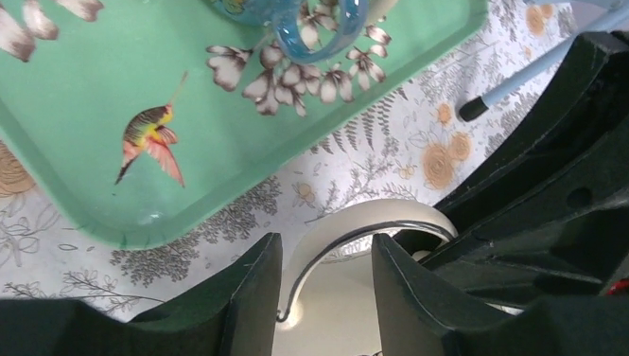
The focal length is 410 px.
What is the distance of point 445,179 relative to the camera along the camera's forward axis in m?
0.402

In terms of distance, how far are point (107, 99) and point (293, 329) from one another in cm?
17.9

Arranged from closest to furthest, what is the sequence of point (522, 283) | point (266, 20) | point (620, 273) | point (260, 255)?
point (260, 255), point (620, 273), point (522, 283), point (266, 20)

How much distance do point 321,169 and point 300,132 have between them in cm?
3.4

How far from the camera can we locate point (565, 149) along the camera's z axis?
0.155 m

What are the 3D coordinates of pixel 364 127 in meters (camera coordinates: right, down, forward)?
(0.044, -0.044, 0.355)

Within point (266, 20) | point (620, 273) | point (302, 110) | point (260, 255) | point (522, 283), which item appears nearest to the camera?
point (260, 255)

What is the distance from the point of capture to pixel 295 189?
1.033ft

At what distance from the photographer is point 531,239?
0.151 metres

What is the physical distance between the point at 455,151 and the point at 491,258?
10.71 inches

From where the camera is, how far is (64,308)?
1.36 inches

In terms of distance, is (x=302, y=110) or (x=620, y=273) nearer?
(x=620, y=273)

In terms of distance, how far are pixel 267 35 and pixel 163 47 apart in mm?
78

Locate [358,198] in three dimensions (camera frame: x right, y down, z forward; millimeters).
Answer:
(37, 17, 344)

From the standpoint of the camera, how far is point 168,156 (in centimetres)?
26.6

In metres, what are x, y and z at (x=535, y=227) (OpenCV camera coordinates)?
(0.080, 0.018, 0.142)

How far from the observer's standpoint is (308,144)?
1.011 ft

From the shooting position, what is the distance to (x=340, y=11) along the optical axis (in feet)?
0.748

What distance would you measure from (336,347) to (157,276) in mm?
143

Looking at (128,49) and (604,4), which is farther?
(604,4)

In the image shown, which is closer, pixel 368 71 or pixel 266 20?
pixel 266 20

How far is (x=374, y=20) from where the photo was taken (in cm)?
30.6

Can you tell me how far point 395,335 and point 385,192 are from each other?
0.275m
